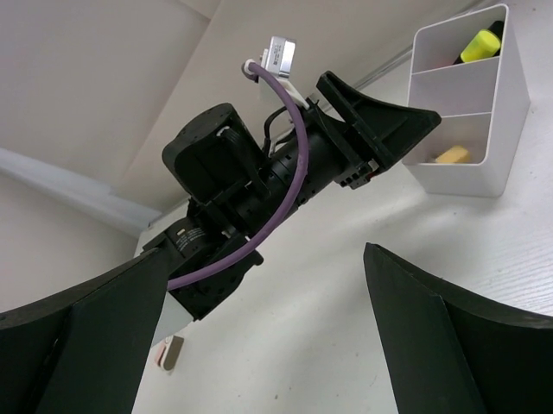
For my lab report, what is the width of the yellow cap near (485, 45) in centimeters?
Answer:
around 2 centimeters
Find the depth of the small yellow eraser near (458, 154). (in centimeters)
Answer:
around 39 centimeters
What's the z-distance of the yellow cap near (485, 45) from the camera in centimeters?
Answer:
around 33 centimeters
